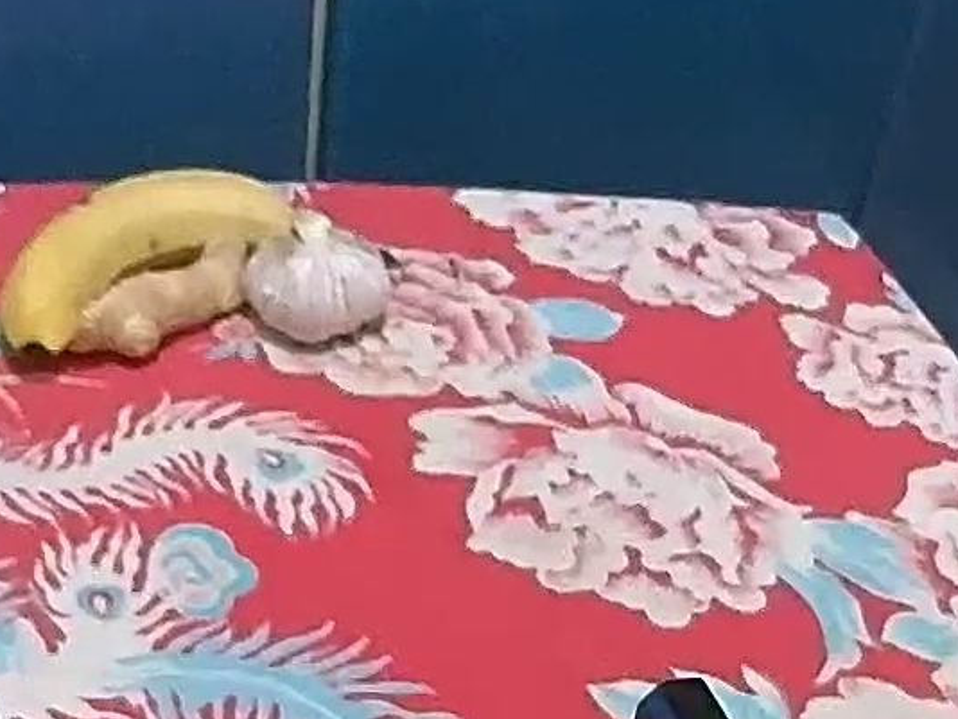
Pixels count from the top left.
**Question:** Which way along the image's horizontal axis does the garlic bulb need to go to meet the banana? Reply with left or right.
**Answer:** left

**Question:** With respect to the garlic bulb, does the red flowered cloth at (526, 610) appear down or up in the frame?
**Answer:** down

**Question:** To bring the red flowered cloth at (526, 610) to the garlic bulb, should the robot move it toward the left or the right side of the image?
**Answer:** left

**Question:** Is the width of the garlic bulb greater than 2.2cm? Return a boolean.
**Answer:** true

